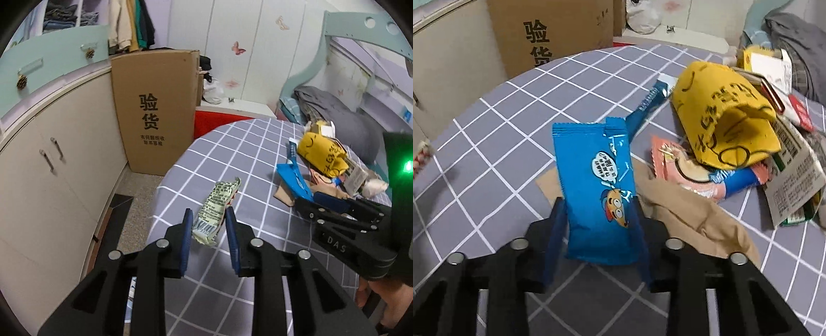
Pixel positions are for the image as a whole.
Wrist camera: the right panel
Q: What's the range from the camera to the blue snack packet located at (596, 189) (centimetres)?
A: Approximately 12.5cm.
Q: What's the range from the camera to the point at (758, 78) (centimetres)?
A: Approximately 13.7cm.
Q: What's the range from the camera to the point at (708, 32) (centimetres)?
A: Approximately 112.0cm.
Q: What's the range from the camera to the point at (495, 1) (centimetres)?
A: Approximately 55.2cm.
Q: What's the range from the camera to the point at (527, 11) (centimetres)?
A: Approximately 59.5cm.
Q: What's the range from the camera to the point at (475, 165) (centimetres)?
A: Approximately 14.5cm.
